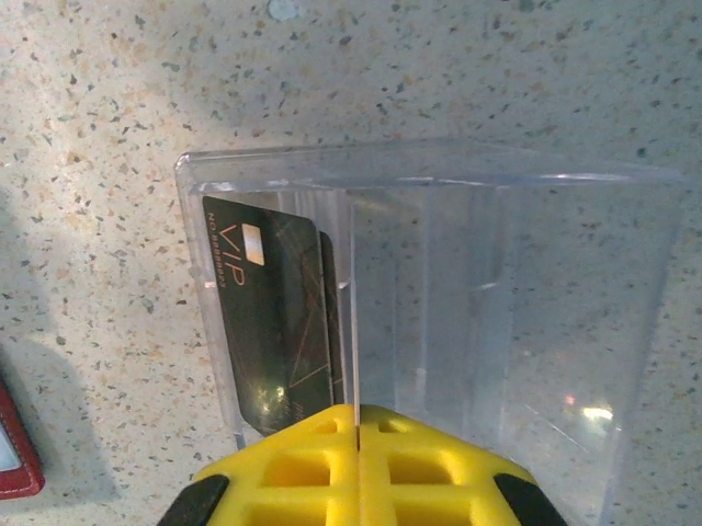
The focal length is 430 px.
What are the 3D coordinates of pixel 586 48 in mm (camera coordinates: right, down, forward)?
(71, -67, 130)

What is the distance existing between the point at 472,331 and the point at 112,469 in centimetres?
16.0

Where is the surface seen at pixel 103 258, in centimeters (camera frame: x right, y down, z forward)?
(-8.5, -0.3, 14.6)

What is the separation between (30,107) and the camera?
12.8 cm

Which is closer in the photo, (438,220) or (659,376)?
(438,220)

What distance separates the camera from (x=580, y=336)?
6.57 inches

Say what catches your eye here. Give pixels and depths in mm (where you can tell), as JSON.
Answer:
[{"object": "clear box", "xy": [495, 329]}, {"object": "dark credit card", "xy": [269, 319], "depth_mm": 127}]

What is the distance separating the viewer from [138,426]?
172 mm

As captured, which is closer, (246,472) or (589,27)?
(246,472)

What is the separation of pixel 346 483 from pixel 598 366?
5.94 inches

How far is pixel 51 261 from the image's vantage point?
0.145 meters

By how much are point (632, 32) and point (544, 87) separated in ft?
0.096

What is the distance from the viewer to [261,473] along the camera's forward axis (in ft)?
0.213

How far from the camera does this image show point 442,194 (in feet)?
0.468

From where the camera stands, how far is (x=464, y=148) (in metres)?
0.137

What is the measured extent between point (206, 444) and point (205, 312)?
0.061 metres

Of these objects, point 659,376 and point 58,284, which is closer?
point 58,284

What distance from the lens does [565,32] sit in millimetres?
128
